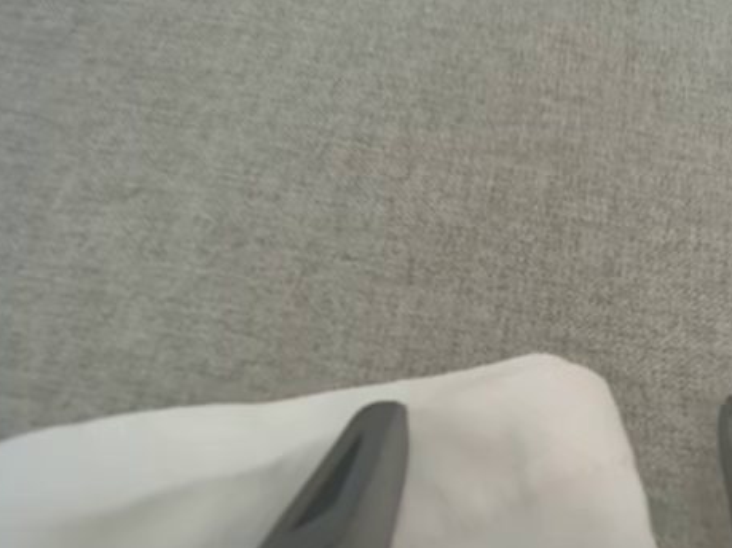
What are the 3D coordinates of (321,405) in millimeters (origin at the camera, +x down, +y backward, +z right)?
(18, -113, -6)

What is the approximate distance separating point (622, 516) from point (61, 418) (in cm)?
7.7

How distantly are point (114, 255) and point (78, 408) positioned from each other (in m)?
0.025

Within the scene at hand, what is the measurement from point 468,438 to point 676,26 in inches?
3.80

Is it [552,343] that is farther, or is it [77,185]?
[77,185]

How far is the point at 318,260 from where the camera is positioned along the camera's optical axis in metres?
0.127

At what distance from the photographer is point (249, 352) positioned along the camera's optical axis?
12.0 centimetres

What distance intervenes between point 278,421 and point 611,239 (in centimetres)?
5.9

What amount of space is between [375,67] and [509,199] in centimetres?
3.7

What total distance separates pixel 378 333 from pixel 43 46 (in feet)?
0.268

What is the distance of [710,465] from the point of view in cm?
10.2

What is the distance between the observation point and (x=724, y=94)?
0.459 feet

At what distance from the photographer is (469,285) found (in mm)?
122

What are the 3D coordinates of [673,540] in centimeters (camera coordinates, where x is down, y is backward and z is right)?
(3.6, -9.6, 4.0)

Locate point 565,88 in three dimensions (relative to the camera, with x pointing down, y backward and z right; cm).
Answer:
(-3.4, -14.3, 3.6)

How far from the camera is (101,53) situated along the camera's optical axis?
15.6 cm

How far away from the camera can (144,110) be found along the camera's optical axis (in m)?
0.147

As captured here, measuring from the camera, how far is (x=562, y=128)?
5.43 inches

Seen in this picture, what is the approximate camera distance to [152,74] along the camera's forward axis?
15.2 centimetres

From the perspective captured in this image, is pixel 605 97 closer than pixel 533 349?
No

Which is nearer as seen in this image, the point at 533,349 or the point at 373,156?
the point at 533,349
